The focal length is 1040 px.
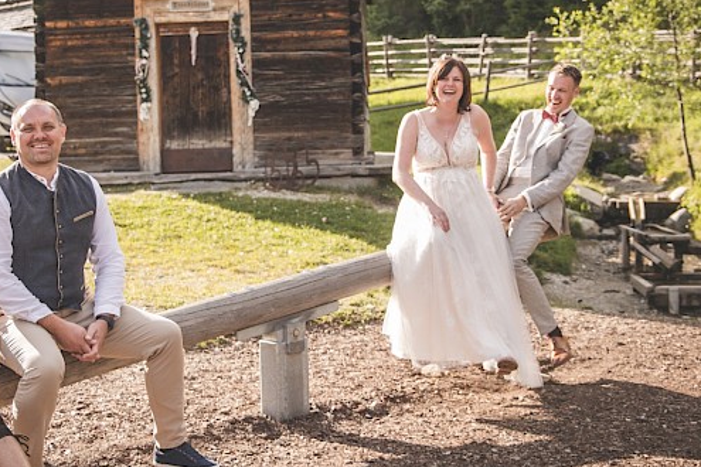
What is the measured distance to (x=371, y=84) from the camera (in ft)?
118

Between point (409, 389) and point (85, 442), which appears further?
point (409, 389)

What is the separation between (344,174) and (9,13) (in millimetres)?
16860

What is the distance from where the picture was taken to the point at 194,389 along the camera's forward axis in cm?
704

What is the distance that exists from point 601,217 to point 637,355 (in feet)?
29.7

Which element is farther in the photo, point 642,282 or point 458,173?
point 642,282

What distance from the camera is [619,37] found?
22073 mm

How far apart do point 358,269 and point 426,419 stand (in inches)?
42.5

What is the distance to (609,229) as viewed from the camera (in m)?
16.2

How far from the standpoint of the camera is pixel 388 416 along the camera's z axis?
651 centimetres

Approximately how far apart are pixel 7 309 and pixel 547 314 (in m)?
3.77

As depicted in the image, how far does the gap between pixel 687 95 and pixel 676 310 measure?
13855 millimetres

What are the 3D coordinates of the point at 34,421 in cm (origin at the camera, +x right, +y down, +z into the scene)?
(-145, 86, 476)

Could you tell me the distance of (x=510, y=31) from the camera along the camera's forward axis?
41895 millimetres

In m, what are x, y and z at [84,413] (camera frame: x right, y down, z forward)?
(-1.66, 1.12, 6.48)

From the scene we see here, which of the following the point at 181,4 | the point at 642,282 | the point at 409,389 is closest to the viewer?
the point at 409,389

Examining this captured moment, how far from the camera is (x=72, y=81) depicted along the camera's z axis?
1573 cm

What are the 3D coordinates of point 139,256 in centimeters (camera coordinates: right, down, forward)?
(-227, 25, 1115)

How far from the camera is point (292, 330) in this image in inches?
250

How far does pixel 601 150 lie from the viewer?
23398mm

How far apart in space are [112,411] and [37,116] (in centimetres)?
228

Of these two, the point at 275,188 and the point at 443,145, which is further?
the point at 275,188

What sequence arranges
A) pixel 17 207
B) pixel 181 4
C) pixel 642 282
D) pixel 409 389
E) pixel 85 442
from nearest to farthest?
pixel 17 207 < pixel 85 442 < pixel 409 389 < pixel 642 282 < pixel 181 4
